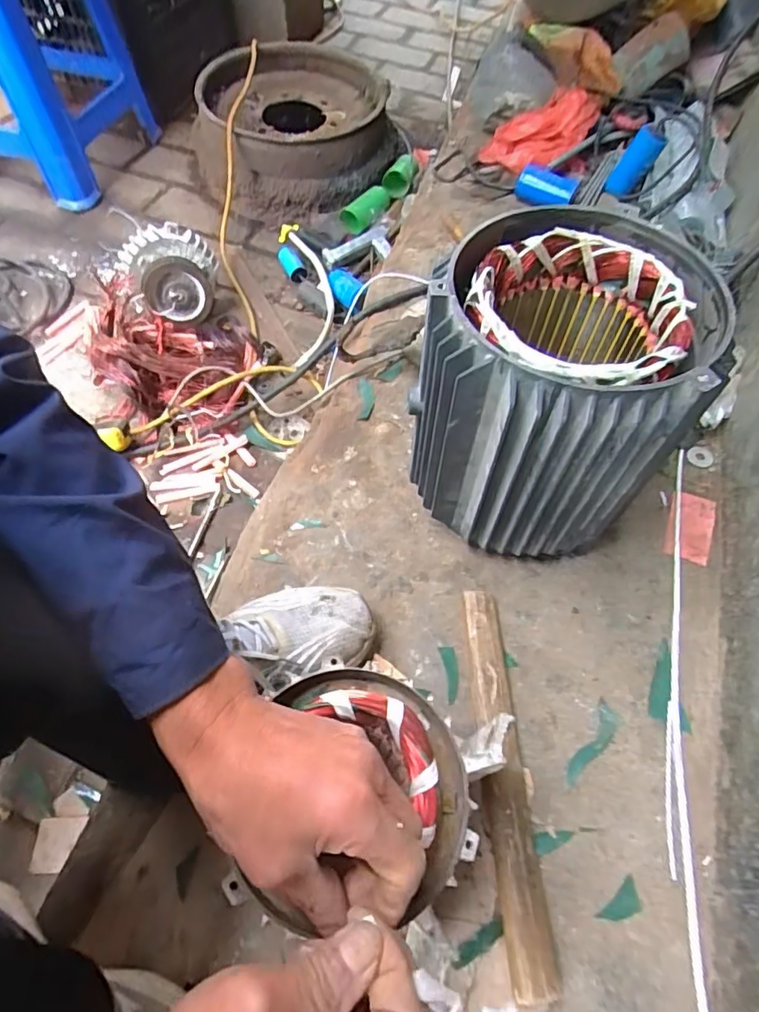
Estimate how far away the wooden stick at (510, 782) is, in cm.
48.1
